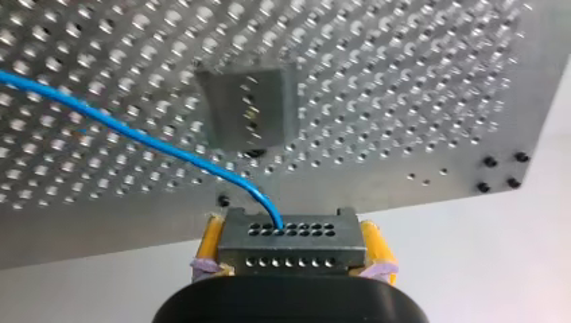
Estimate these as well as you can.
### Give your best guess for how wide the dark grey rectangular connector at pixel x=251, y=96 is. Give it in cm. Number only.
3.8

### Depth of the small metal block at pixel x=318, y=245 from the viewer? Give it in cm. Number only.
11.2

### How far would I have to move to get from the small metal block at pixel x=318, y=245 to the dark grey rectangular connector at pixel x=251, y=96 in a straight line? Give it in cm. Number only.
8.4

